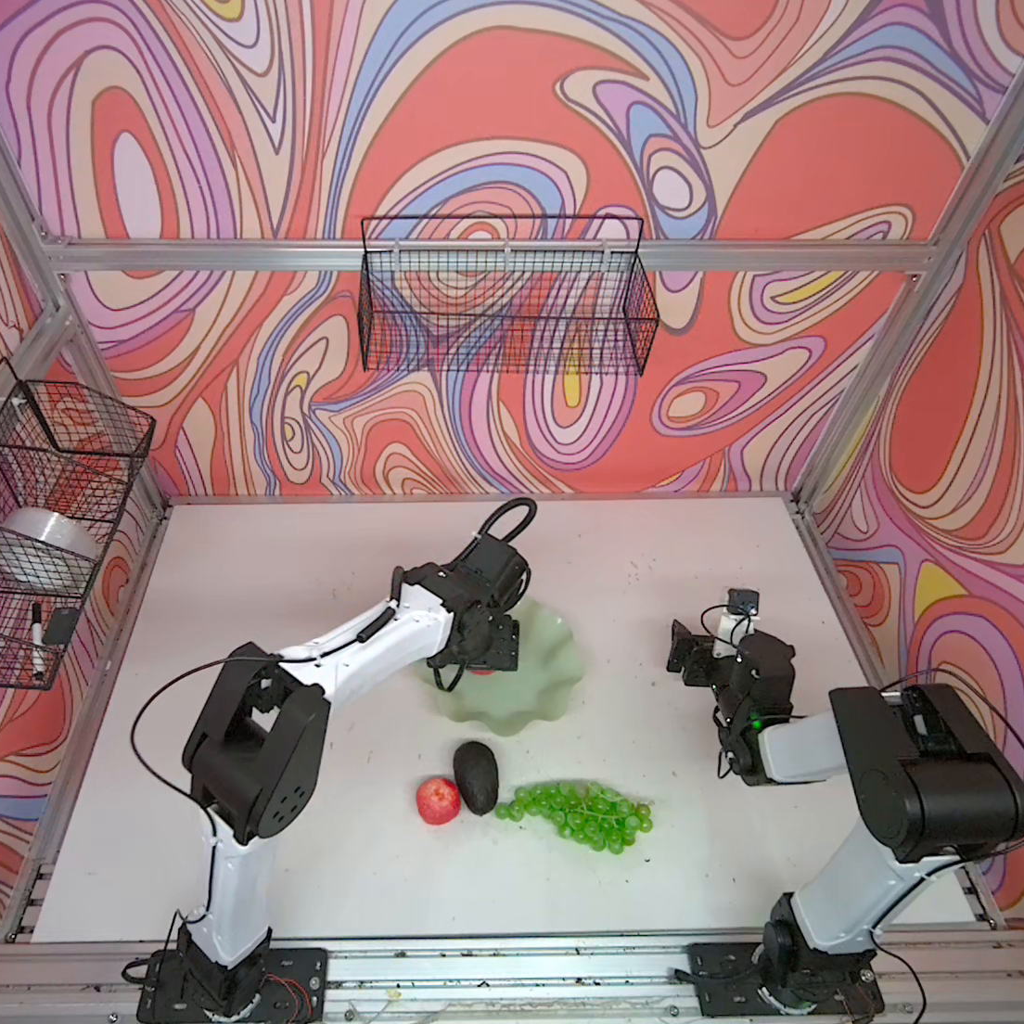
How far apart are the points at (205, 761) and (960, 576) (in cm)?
95.3
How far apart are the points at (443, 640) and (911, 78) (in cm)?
85.2
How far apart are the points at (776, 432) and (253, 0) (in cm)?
98.1
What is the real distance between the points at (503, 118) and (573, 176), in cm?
11.5
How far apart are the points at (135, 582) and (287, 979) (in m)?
0.705
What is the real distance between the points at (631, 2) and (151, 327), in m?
0.747
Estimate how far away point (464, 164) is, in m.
0.863
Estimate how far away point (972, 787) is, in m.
0.489
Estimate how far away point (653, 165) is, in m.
0.875
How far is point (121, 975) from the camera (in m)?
0.726
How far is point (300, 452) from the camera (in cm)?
119.9
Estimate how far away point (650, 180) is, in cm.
88.2
